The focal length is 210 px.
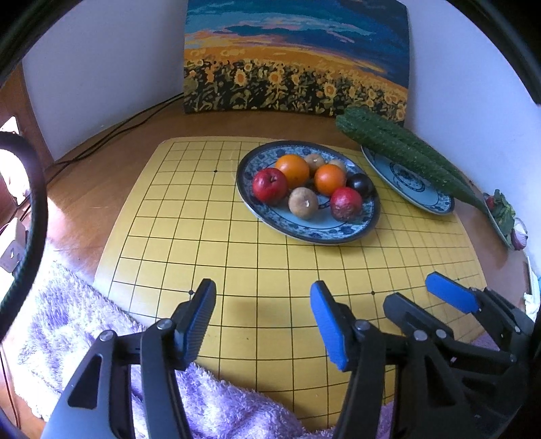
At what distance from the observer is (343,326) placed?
2.82 inches

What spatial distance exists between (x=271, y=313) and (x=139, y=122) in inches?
15.46

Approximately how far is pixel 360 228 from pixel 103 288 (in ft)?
0.744

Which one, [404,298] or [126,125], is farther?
[126,125]

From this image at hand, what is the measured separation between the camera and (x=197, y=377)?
96 millimetres

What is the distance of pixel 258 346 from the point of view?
0.390ft

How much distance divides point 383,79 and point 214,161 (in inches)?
16.28

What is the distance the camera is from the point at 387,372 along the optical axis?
106mm

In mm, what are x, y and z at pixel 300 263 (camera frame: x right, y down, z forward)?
(30, 26, 158)

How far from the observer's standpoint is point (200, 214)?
0.588 ft

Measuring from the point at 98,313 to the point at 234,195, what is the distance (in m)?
0.159

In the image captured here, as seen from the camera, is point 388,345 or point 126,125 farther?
point 126,125

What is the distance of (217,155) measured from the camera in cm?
23.5

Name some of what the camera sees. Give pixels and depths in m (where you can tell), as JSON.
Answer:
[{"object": "blue-patterned plate", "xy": [318, 233], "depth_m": 0.168}, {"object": "dark plum", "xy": [360, 184], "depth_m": 0.185}, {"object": "sunflower painting", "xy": [294, 61], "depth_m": 0.281}, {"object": "purple towel", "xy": [85, 321]}, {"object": "dark red fruit", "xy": [346, 203], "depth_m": 0.162}, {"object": "red apple", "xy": [269, 186], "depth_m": 0.161}]

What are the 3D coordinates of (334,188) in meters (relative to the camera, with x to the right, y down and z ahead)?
(0.068, -0.039, 0.181)

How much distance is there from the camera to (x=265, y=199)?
16.6 centimetres

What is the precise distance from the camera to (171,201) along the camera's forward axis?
0.186m

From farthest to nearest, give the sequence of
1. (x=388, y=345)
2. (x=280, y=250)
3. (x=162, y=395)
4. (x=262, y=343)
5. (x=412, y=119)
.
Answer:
(x=412, y=119)
(x=280, y=250)
(x=262, y=343)
(x=388, y=345)
(x=162, y=395)
